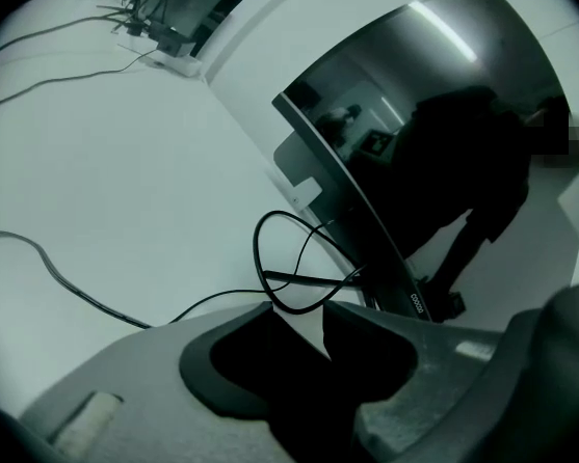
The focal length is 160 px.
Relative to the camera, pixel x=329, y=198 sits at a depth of 0.261 m.
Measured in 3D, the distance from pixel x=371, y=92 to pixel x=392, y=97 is 0.020 m.
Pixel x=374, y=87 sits 0.101 m from the camera.
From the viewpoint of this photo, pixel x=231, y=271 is 0.142 m away.
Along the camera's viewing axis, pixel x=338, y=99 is 0.119 m out.
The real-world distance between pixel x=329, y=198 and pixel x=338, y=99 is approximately 0.161 m.
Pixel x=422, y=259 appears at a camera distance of 0.147 m.
